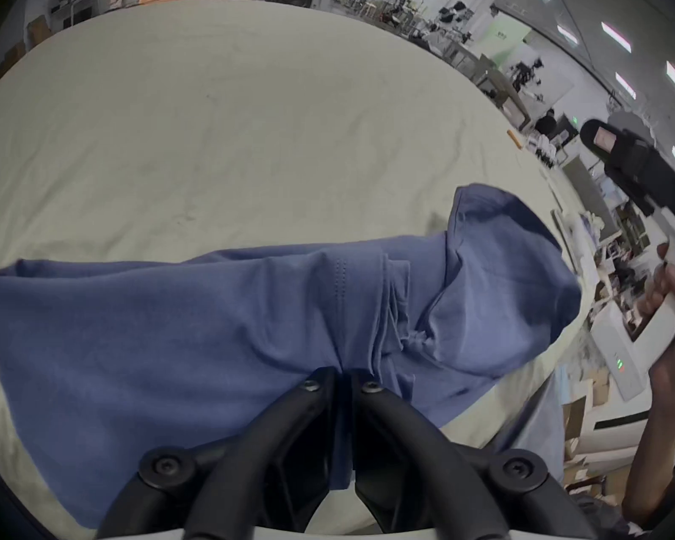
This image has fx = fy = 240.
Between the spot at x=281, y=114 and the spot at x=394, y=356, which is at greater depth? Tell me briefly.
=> Looks like the spot at x=281, y=114.
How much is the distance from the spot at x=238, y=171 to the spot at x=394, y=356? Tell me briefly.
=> Roughly 150 millimetres.
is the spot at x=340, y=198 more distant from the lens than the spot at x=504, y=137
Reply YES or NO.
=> NO.
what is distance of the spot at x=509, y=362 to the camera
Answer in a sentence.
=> The spot at x=509, y=362 sits about 167 millimetres away.
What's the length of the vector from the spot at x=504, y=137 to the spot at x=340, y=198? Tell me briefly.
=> Roughly 626 millimetres.
